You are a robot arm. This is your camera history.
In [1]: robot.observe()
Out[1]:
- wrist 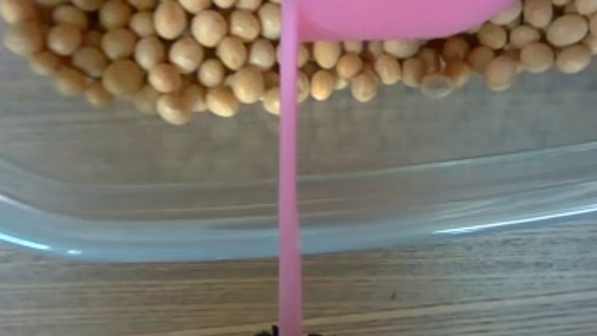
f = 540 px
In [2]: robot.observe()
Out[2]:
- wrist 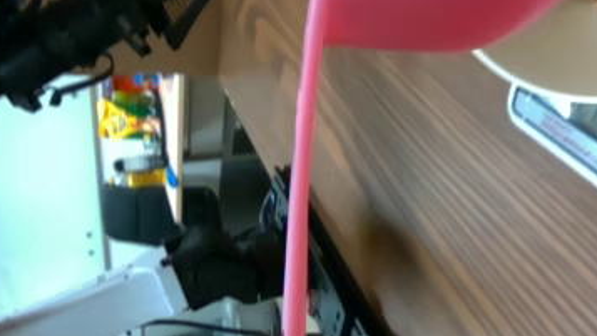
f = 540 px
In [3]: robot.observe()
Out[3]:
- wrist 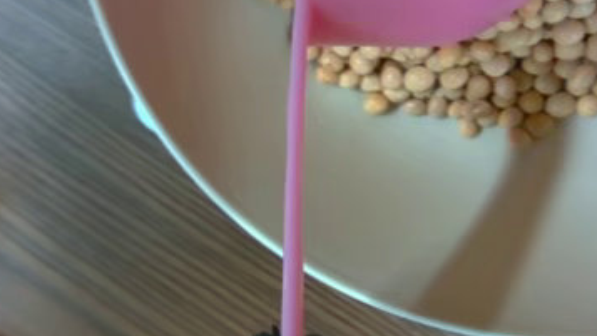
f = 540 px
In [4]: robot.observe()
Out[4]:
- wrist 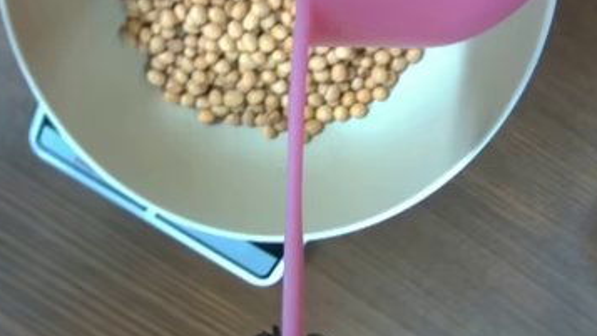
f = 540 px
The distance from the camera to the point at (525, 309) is twenty-nine centimetres.
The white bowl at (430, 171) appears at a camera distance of seventeen centimetres.
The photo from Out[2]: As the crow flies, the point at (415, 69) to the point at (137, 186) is two hundred thirty-nine centimetres.
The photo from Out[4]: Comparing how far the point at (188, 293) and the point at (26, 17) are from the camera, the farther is the point at (188, 293).
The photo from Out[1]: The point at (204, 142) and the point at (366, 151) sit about five centimetres from each other.
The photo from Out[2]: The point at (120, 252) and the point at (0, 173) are seventy-six centimetres apart.
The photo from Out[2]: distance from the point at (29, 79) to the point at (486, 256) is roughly thirty-eight centimetres
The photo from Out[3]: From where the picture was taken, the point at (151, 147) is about twenty-five centimetres away.
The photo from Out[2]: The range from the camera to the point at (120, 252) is three hundred two centimetres.
